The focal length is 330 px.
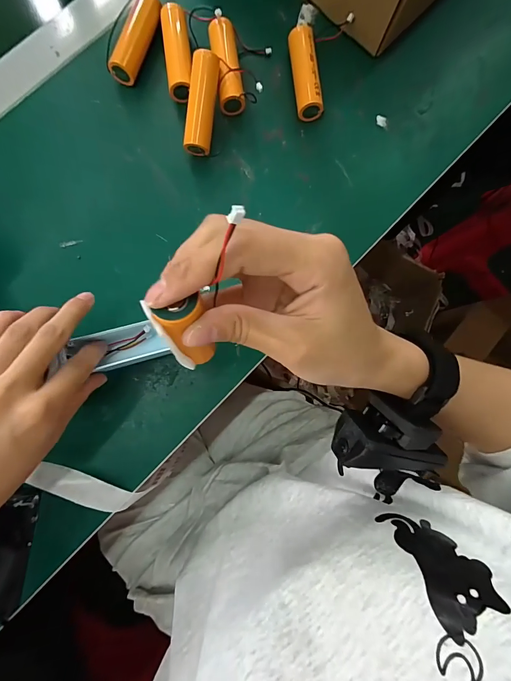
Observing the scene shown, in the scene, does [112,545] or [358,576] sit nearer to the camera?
[358,576]

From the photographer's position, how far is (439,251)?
933 millimetres

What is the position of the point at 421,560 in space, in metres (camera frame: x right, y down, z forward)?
(0.088, 0.117, 0.177)

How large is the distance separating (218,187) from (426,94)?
0.706ft

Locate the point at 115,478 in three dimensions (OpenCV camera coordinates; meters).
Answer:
(-0.109, 0.107, 0.259)

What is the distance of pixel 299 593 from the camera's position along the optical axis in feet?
0.637

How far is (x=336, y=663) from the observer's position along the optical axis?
0.169m

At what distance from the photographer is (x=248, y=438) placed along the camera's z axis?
0.453 m

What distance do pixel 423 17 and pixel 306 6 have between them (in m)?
0.112

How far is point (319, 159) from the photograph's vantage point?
295mm

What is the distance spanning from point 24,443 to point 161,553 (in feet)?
0.898

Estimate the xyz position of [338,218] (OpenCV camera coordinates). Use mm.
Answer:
(73, -107, 293)

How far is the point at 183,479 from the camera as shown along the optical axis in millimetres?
433

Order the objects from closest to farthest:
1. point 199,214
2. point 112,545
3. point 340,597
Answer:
point 340,597, point 199,214, point 112,545

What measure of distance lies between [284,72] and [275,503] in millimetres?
386

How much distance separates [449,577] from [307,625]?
0.264 ft

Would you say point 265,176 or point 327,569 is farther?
point 265,176

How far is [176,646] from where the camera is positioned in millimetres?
261

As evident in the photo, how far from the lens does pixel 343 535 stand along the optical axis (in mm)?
212

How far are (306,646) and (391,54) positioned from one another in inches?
18.09

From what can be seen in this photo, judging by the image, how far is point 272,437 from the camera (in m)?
0.445

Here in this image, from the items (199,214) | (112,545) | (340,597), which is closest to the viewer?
(340,597)
